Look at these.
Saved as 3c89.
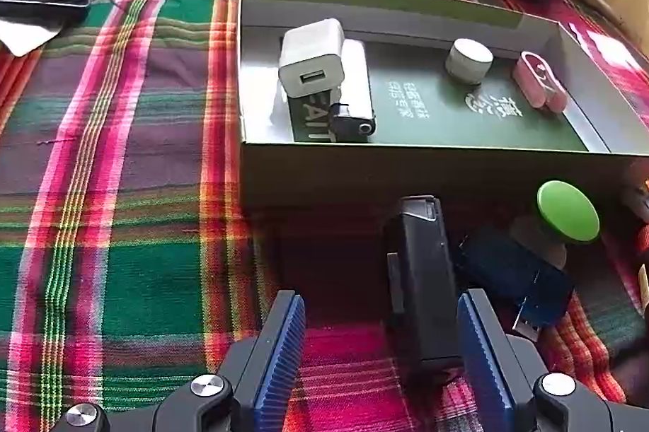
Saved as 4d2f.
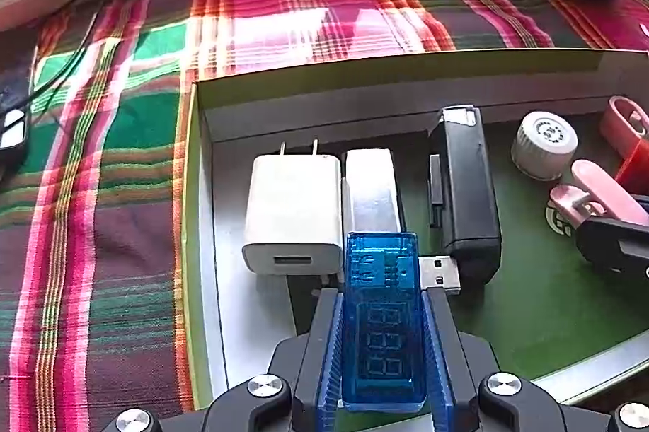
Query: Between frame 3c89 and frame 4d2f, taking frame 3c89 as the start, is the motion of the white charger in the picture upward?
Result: No
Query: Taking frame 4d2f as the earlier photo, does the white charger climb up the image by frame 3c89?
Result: Yes
